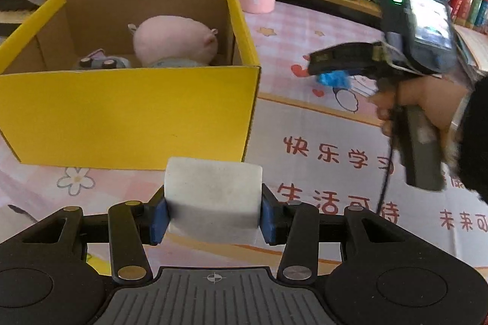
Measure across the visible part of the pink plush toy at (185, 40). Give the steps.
Real span: about 10.7 cm
Endpoints: (132, 41), (217, 40)
Span in pixels = sqrt((217 - 132)^2 + (41 - 40)^2) = 85 px
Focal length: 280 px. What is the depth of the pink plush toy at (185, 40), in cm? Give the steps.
Distance from the camera = focal length * real span / span in pixels = 280 * 10.7 / 85 = 35.2 cm
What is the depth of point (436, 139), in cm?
17.4
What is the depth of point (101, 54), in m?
0.300
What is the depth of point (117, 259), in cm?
6.5
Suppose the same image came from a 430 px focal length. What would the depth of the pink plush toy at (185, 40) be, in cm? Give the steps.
Distance from the camera = focal length * real span / span in pixels = 430 * 10.7 / 85 = 54.1 cm
